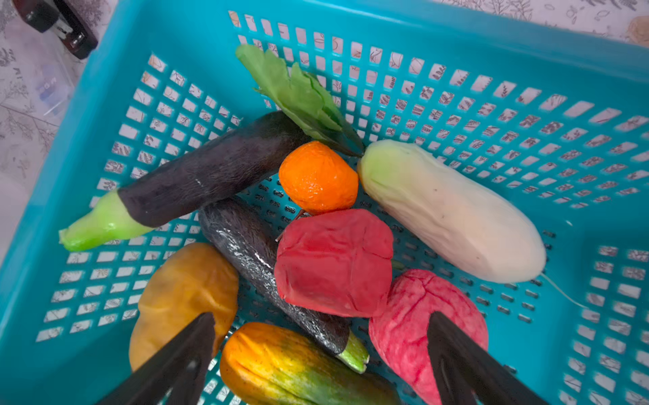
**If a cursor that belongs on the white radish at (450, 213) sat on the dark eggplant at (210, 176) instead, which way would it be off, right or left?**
Left

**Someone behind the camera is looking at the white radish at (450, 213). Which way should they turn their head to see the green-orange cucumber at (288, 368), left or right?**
Left

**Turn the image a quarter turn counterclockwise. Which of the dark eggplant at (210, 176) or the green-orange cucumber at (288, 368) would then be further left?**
The dark eggplant

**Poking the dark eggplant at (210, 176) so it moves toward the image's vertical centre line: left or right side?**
Left

